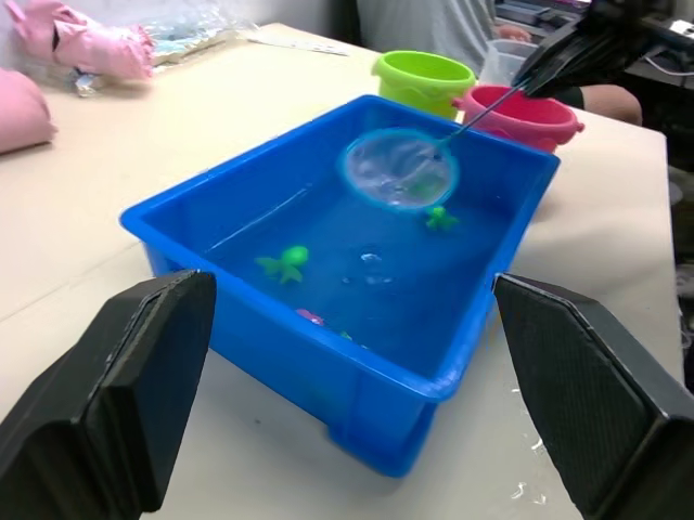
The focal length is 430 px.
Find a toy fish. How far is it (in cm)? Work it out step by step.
Position in the image: (295, 257)
Edge pixels: (266, 274), (307, 260)
Size in the image = sqrt((307 - 266)**2 + (274 - 260)**2) = 43 px
Physical size ~ 3.1 cm
Distance from the camera = focal length * physical size / size in the image = 430 * 3.1 / 43 = 31.0 cm
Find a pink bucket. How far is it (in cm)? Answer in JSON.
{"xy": [557, 127], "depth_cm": 36.7}
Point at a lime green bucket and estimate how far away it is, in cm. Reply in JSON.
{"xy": [420, 80], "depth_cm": 46.8}
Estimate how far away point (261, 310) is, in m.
0.190
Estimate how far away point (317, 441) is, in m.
0.223
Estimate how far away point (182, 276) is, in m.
0.083
